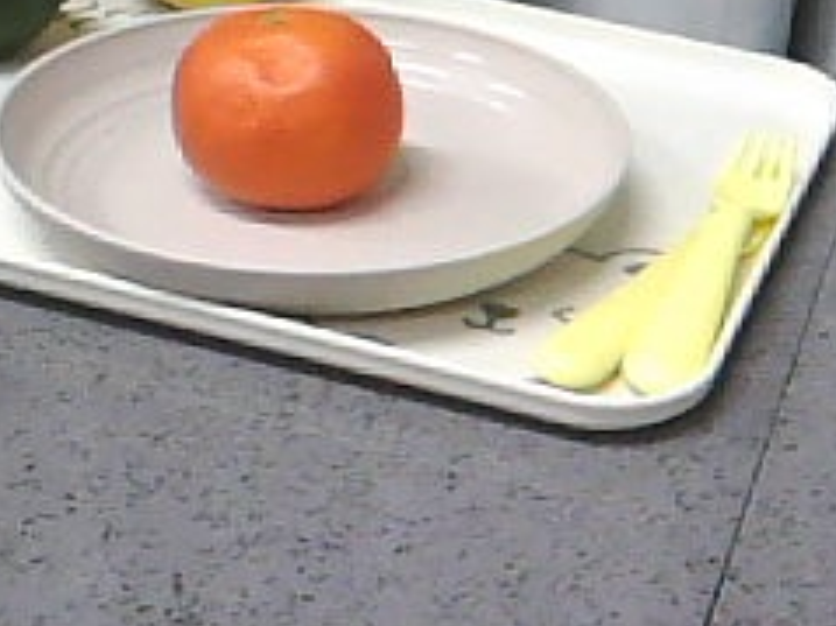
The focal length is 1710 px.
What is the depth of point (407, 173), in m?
0.574
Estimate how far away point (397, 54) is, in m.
0.636
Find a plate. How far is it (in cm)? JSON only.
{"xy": [515, 145], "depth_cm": 59.4}
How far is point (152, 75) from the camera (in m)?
0.608
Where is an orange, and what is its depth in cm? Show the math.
Position in the image: (285, 92)
Edge pixels: (173, 106), (400, 106)
Apparent span = 400 - 173 = 227 px
Real span ≈ 6.8 cm
Distance = focal length · real span / apparent span = 1710 · 6.8 / 227 = 51.2 cm
